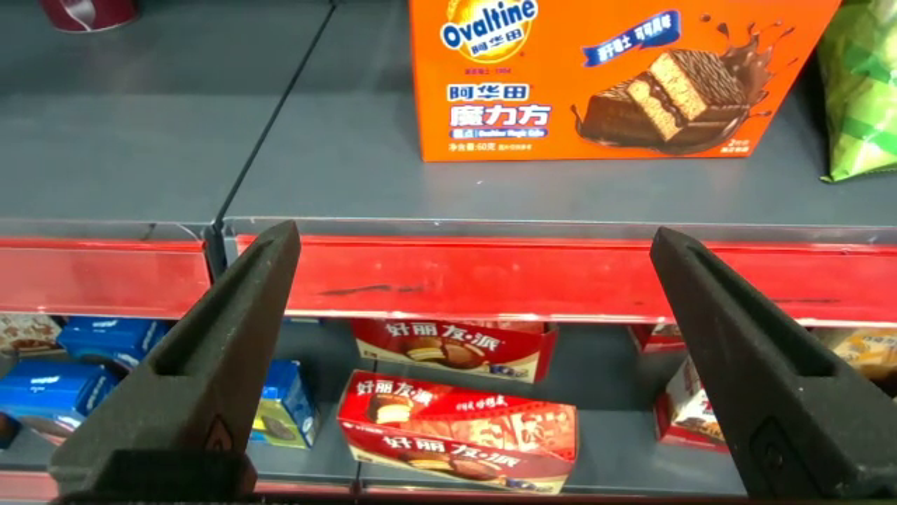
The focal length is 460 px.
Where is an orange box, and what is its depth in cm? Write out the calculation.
Position in the image: (615, 77)
Endpoints: (415, 81), (793, 81)
Span in the image = 793 - 415 = 378 px
True span: about 17.6 cm
Distance from the camera = focal length * true span / span in the image = 460 * 17.6 / 378 = 21.4 cm
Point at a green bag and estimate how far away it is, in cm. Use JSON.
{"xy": [861, 84], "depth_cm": 22.9}
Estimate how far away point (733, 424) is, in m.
0.086
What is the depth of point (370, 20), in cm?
38.1
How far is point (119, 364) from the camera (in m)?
0.522
